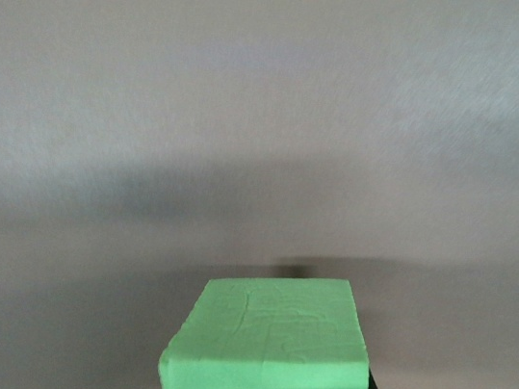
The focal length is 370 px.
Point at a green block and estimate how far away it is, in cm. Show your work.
Location: (266, 366)
Endpoints: (159, 370), (368, 370)
Span in the image = 368 − 159 = 209 px
True span ≈ 5.8 cm
Depth = focal length × true span / span in the image = 370 × 5.8 / 209 = 10.3 cm
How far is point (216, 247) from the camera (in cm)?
19.3
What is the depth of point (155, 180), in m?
0.187
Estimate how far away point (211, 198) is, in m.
0.187
